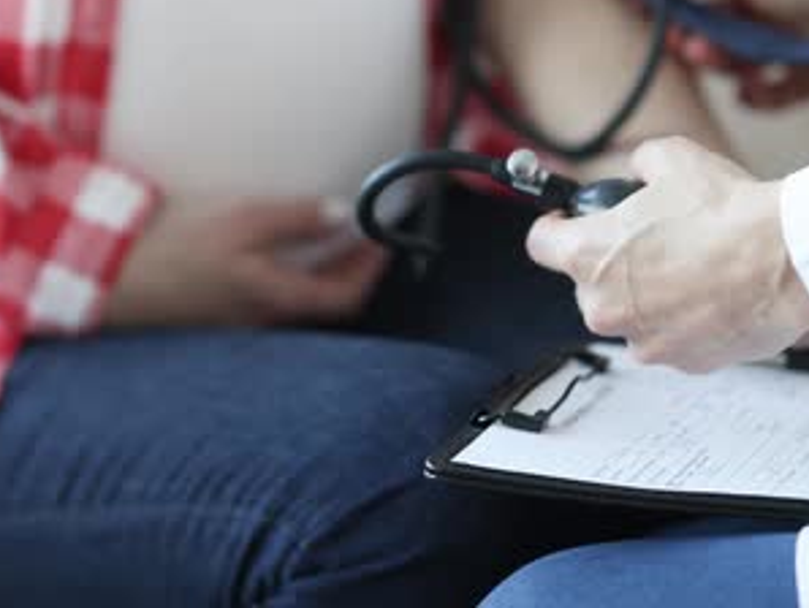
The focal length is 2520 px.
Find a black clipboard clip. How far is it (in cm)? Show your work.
Location: (533, 381)
Edge pixels: (479, 427), (604, 356)
Size in pixels = √((604 - 479)² + (427 - 356)²) = 144 px
Real size ≈ 5.7 cm
Depth = focal length × real size / size in pixels = 2520 × 5.7 / 144 = 99.8 cm
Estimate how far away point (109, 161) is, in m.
1.180
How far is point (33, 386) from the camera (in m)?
1.101
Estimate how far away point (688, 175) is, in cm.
92.2
